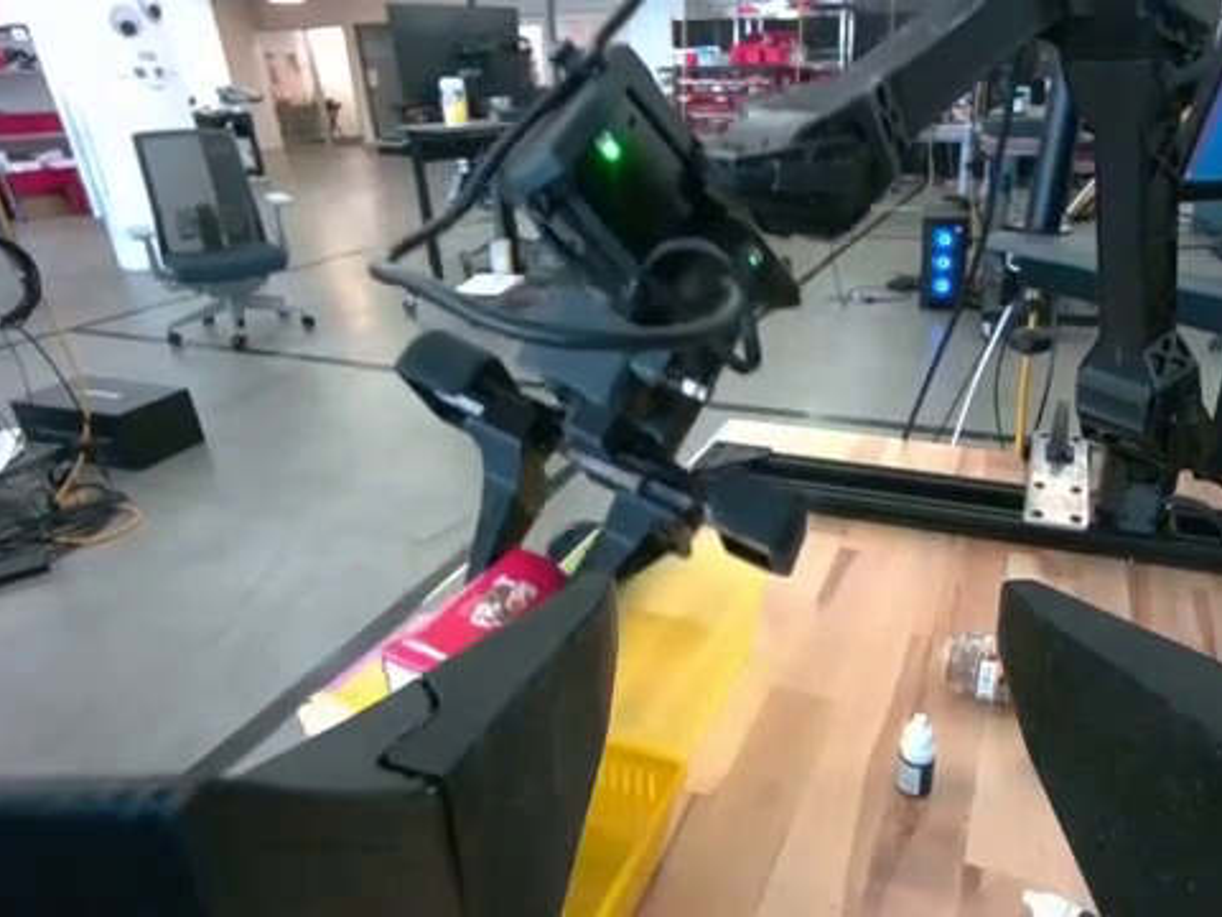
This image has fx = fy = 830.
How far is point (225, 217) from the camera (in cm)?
365.9
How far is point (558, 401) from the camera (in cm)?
35.8
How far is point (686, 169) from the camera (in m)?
0.350
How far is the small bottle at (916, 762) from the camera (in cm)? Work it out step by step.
Actual span ≈ 4.5 cm
Opposite edges: (913, 796), (921, 715)
Apparent span = √((921 - 913)² + (796 - 715)²) = 81 px
Distance = focal length × actual span / apparent span = 830 × 4.5 / 81 = 46.1 cm
